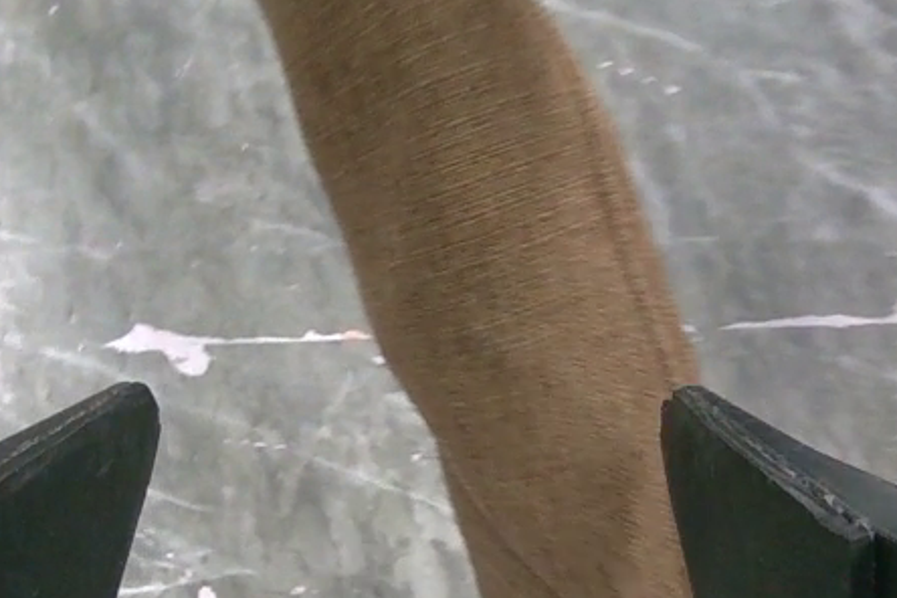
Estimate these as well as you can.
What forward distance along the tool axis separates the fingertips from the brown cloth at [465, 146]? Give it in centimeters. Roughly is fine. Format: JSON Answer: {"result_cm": 4}
